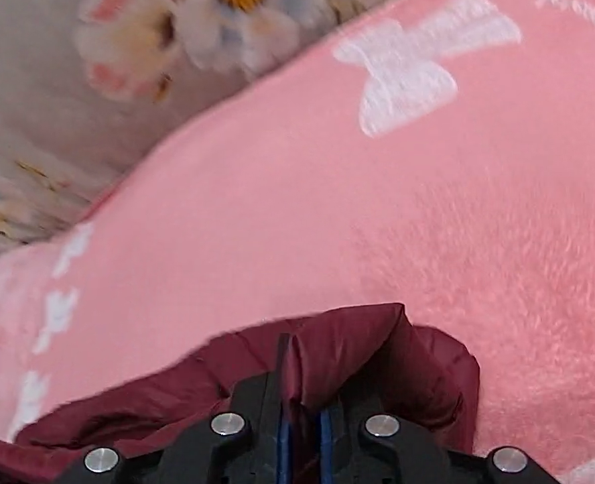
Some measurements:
**Work out which of the point at (134, 324) and the point at (4, 146) is closer to the camera.**
the point at (134, 324)

**Can you estimate how far the point at (258, 179) is from the point at (292, 181)?**
2.0 inches

**What distance separates the point at (295, 267) from the camera?**
12.4 inches

**How far is the point at (357, 401) from me, looking through this camera?**
3.6 inches

**Please report the distance between the lens and the point at (348, 29).**
21.5 inches

**So how far away from us is the point at (292, 181) in this picture?**
15.4 inches

**How far away from the viewer does the point at (258, 179) sit?**
16.8 inches

**Please determine how far apart the point at (4, 146) and the point at (134, 324) are.**
16.8 inches

